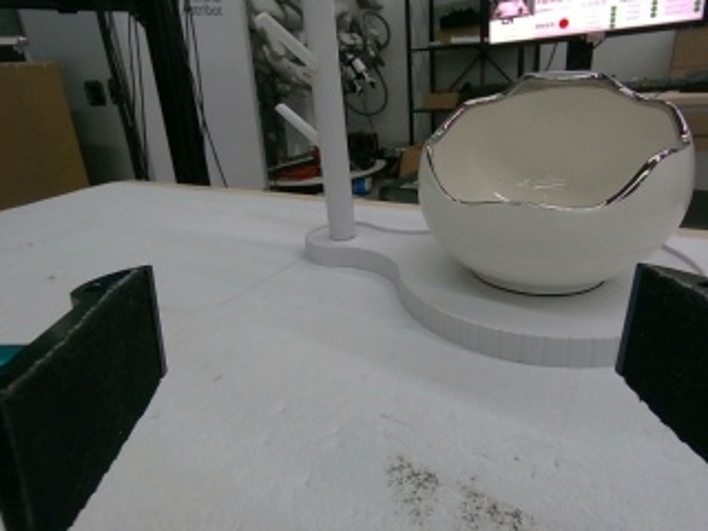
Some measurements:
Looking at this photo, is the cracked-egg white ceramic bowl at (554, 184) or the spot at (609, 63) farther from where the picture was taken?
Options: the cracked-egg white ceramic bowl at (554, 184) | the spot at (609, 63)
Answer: the spot at (609, 63)
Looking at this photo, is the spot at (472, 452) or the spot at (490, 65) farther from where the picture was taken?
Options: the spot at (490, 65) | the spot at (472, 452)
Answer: the spot at (490, 65)
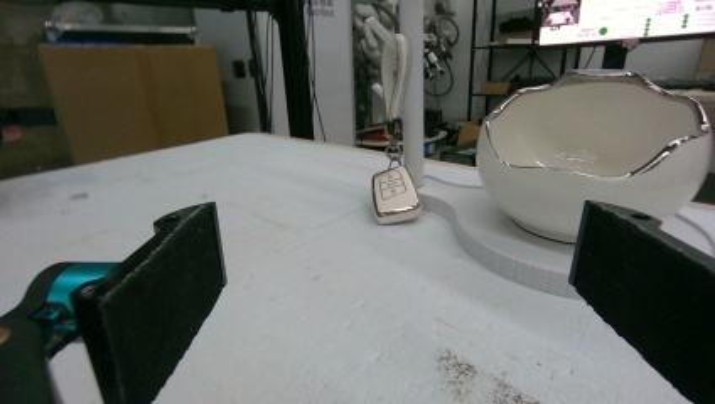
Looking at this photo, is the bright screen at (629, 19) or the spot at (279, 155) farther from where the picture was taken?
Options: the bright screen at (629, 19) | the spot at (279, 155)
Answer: the bright screen at (629, 19)
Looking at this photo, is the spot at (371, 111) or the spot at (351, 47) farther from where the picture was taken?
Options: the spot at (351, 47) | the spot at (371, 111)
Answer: the spot at (371, 111)
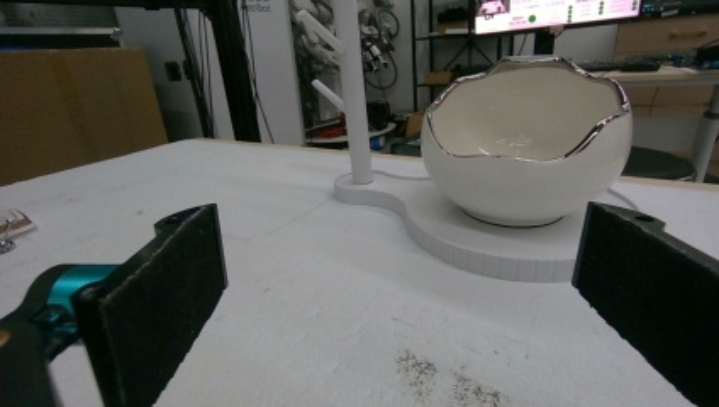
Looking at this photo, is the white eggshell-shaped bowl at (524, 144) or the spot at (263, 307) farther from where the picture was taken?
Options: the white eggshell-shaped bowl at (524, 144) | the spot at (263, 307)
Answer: the white eggshell-shaped bowl at (524, 144)
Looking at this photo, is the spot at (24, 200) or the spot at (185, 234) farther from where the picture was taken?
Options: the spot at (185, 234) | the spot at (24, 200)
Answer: the spot at (24, 200)
